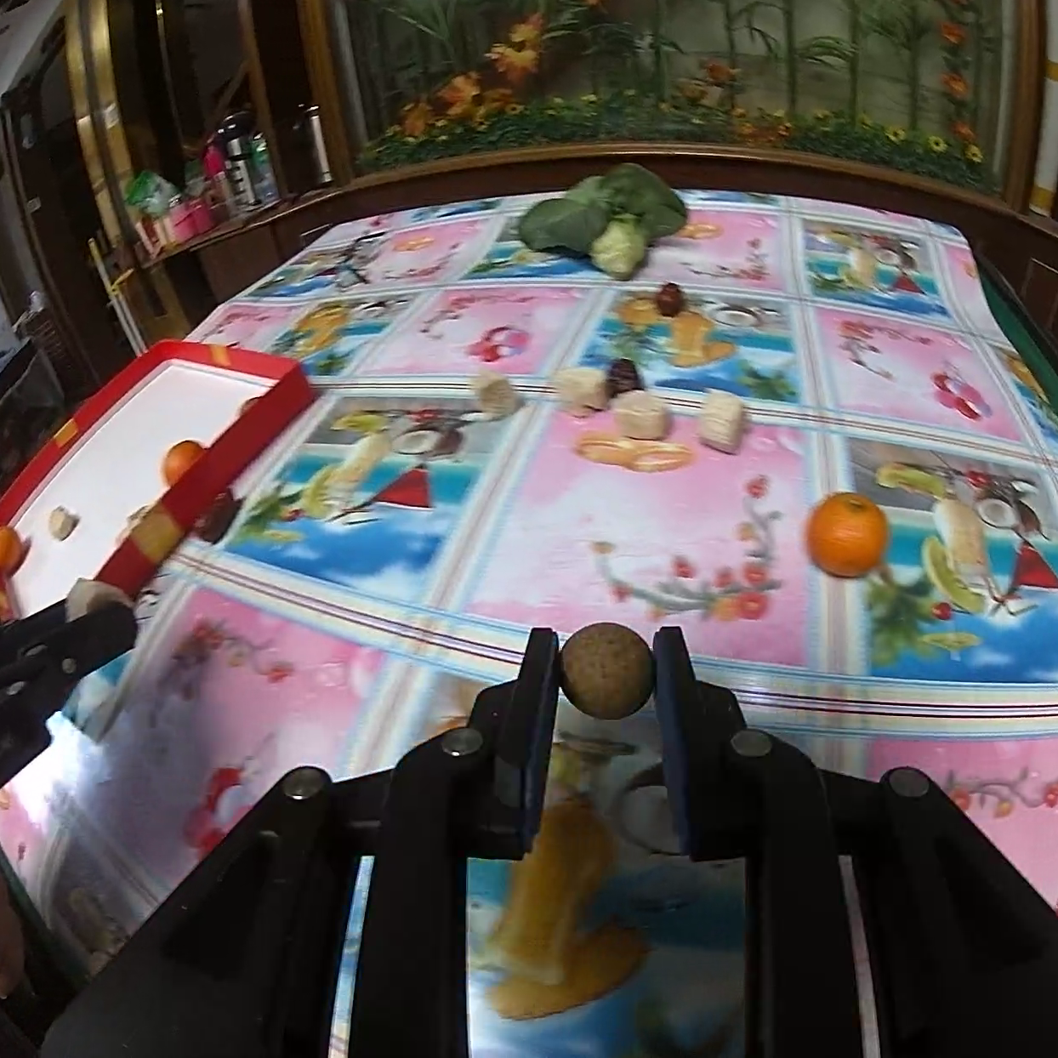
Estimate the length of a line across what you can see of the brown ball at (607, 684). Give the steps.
Physical span ≈ 2.1 cm
Edges: (607, 622), (607, 719)
Span in the image = 719 - 622 = 97 px
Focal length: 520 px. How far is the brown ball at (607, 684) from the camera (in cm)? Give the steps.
Depth = focal length · physical span / span in the image = 520 · 2.1 / 97 = 11.3 cm
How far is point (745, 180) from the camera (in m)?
0.941
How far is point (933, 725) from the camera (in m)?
0.134
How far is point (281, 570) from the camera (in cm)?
19.6
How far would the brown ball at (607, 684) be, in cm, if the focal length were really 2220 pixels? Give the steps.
Depth = focal length · physical span / span in the image = 2220 · 2.1 / 97 = 48.1 cm
